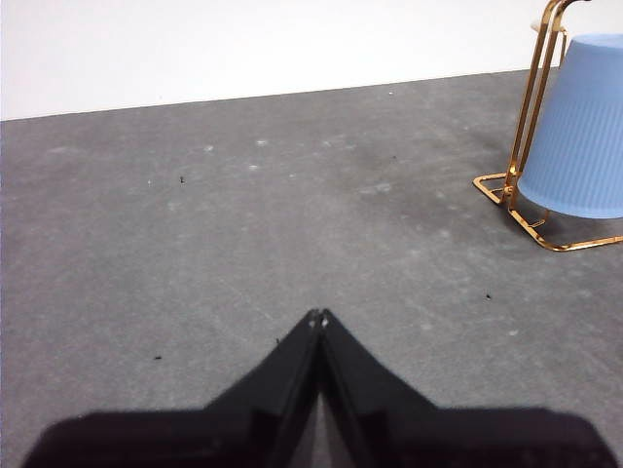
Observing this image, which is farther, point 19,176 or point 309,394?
point 19,176

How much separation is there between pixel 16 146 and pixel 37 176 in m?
0.125

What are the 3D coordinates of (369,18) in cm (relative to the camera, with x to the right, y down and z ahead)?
(7.9, -33.6, 69.0)

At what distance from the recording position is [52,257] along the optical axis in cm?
36.7

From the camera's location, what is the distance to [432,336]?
0.283m

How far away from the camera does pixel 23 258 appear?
367mm

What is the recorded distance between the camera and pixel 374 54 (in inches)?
28.46

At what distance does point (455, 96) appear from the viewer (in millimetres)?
682

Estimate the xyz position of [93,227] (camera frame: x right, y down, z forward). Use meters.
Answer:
(-0.205, -0.006, 0.405)

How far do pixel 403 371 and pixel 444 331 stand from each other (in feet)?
0.144

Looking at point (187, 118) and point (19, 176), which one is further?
point (187, 118)

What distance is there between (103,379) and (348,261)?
0.185 meters

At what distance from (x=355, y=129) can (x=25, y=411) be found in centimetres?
47.0

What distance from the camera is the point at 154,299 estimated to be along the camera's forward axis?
0.320 metres

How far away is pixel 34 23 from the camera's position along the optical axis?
60.9 centimetres

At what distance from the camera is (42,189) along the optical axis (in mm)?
471

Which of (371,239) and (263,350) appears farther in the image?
(371,239)
